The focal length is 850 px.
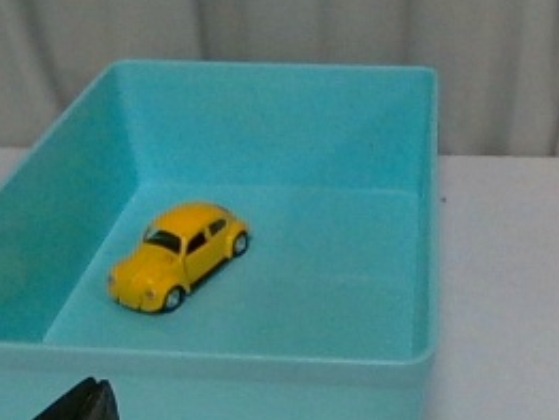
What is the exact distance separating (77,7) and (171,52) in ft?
0.256

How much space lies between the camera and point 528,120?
0.649 m

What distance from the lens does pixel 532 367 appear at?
0.470 m

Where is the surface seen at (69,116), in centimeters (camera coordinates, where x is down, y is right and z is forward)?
(-5.8, -12.9, 54.5)

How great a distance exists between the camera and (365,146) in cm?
61.8

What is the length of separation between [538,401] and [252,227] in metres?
0.243

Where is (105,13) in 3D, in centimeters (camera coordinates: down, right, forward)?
(-14.6, -12.8, 64.9)

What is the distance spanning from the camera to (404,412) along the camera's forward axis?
34.6cm

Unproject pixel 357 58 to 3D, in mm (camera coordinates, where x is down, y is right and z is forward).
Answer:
(-115, 60, 643)

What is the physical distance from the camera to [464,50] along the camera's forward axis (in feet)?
2.052

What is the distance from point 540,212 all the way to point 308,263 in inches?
7.75

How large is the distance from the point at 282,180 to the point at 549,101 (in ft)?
0.701

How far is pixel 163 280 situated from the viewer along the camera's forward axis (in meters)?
0.514

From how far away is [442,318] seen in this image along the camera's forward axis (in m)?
0.523

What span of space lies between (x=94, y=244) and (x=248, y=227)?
103 millimetres

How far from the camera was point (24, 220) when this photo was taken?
1.570ft

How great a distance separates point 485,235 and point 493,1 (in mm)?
170

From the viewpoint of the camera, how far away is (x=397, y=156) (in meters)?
0.619
